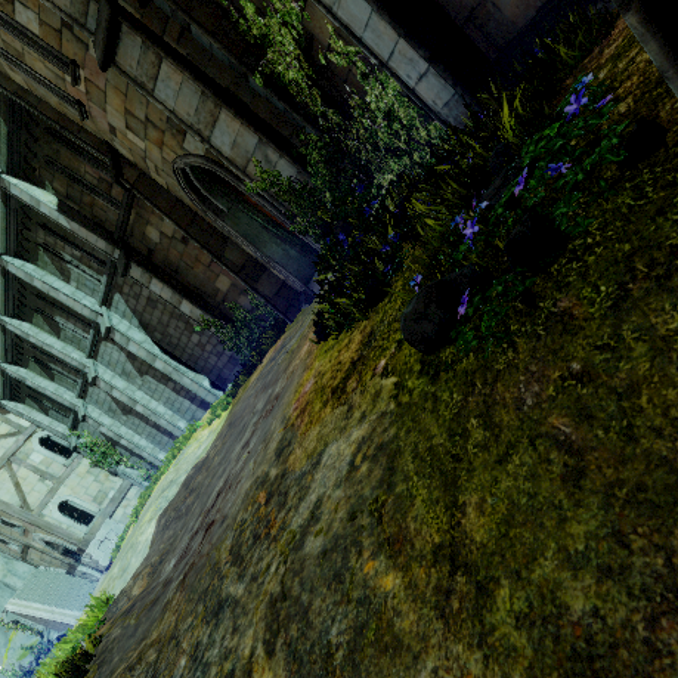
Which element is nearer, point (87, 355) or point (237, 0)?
point (237, 0)

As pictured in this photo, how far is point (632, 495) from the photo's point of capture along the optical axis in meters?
1.22

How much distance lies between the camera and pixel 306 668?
6.33ft

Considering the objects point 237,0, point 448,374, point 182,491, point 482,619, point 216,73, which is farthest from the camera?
point 182,491

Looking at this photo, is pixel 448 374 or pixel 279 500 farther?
pixel 279 500

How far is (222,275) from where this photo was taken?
1521cm

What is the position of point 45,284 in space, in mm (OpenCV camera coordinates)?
(-10675, -1896, 17611)

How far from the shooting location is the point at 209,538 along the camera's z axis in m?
5.07

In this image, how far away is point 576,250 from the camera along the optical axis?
1.93 m

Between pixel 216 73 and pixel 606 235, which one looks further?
pixel 216 73

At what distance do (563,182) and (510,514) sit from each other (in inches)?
56.5

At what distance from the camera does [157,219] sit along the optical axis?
1478 centimetres

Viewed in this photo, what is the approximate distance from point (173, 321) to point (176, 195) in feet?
20.8

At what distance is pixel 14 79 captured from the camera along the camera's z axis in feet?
37.1

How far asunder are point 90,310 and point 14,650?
30395mm

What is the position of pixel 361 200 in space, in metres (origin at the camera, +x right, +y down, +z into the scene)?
(0.31, -1.86, 6.62)

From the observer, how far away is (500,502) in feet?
5.10

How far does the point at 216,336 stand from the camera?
1622 cm

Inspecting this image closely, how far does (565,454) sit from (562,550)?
30 cm

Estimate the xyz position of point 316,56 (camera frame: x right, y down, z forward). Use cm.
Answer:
(-32, -415, 742)

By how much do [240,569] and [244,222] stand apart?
9395 mm

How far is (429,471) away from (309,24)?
273 inches

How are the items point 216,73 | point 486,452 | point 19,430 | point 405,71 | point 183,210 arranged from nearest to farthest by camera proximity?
point 486,452, point 405,71, point 216,73, point 183,210, point 19,430
